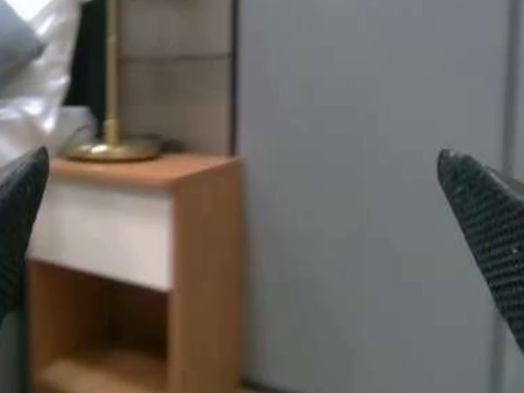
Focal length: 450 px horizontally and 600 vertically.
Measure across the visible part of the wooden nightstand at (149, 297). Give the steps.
True size ~ 47.3 cm
Opposite edges: (28, 294), (241, 300)
Apparent size = sqrt((241 - 28)**2 + (300 - 294)**2) = 213 px
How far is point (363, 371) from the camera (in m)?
0.972
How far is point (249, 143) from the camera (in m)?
1.047
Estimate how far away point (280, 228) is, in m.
1.031
